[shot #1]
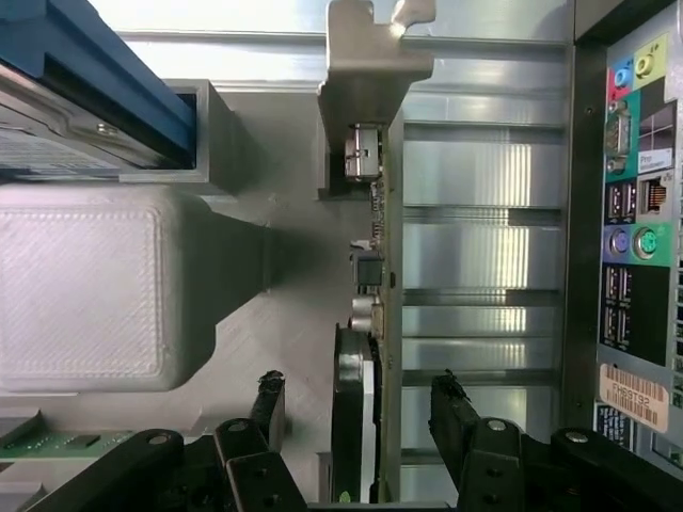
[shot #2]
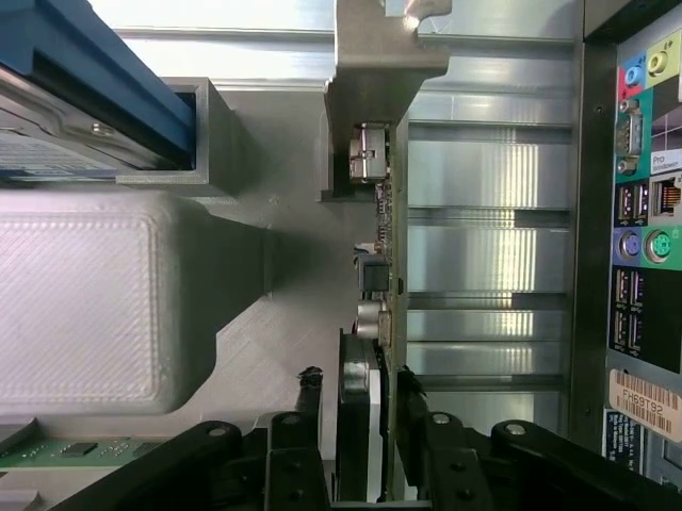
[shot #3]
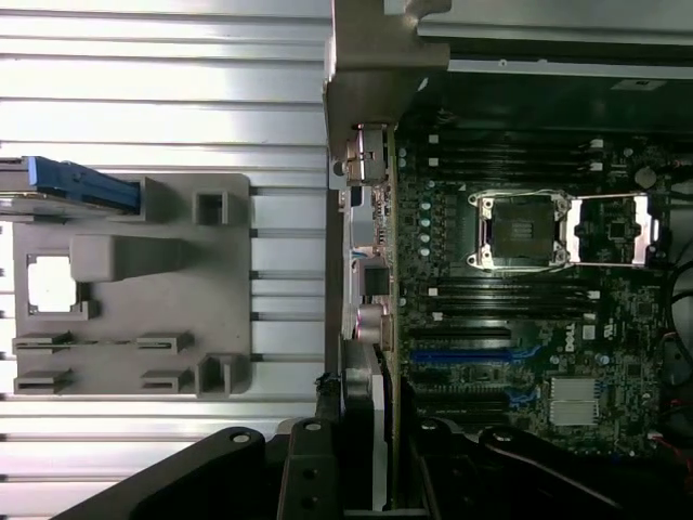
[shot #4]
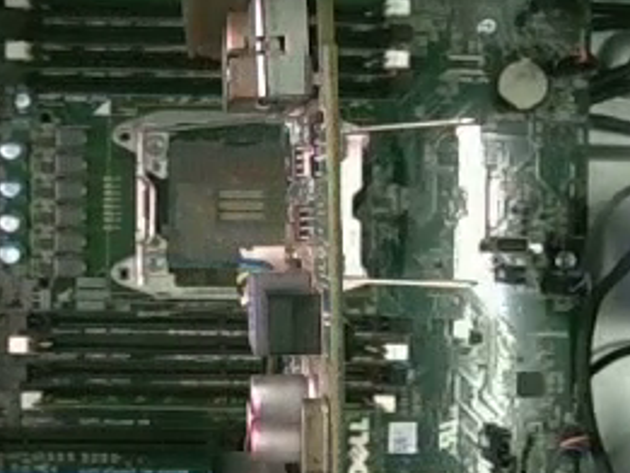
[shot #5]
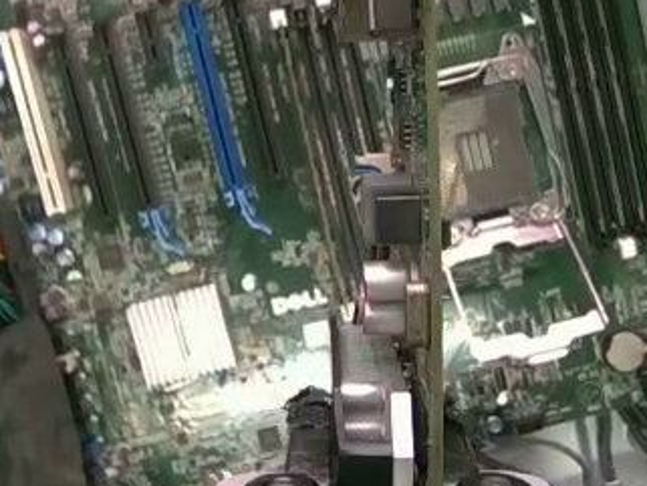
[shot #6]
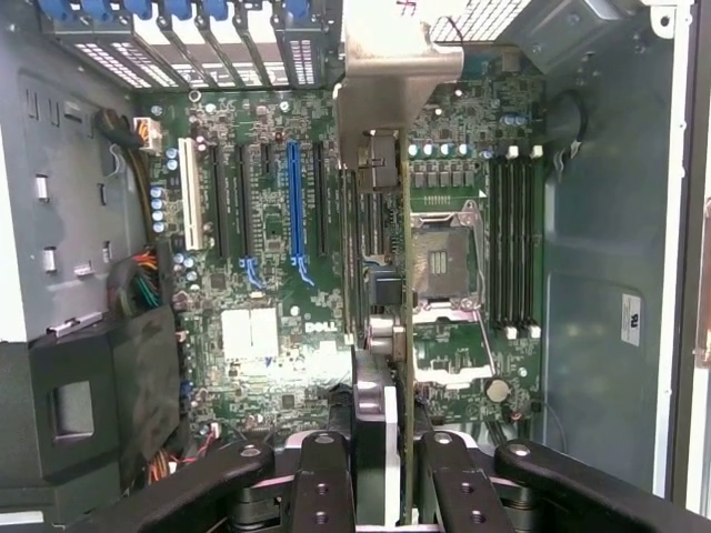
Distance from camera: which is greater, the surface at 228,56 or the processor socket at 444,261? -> The processor socket at 444,261, by depth.
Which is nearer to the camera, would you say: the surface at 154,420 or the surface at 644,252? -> The nearer one is the surface at 644,252.
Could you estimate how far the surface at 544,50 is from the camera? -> Depth: 0.285 metres.
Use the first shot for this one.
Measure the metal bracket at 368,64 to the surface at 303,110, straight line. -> Close to 0.125 metres.
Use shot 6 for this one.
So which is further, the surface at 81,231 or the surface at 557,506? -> Farther: the surface at 81,231
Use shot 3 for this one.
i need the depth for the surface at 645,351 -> The camera is 0.400 metres from the surface at 645,351.
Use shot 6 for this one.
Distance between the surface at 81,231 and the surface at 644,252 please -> Straight line: 0.330 metres.
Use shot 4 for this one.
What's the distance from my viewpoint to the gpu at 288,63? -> The depth is 0.122 metres.
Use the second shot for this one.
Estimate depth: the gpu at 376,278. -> 0.119 metres, roughly.
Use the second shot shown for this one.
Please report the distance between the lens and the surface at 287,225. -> Roughly 0.190 metres.
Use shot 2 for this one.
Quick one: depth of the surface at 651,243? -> I'd estimate 0.160 metres.
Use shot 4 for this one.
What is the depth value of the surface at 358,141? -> Around 0.379 metres.
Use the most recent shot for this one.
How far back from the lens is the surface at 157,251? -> It's 0.331 metres away.
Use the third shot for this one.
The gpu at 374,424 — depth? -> It's 0.116 metres away.
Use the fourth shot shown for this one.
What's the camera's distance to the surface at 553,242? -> 0.400 metres, roughly.
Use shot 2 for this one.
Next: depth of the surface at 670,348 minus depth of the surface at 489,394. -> That's about -0.052 metres.
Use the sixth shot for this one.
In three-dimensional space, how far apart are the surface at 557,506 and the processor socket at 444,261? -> The distance is about 0.282 metres.
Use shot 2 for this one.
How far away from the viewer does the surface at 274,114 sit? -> 0.188 metres, roughly.
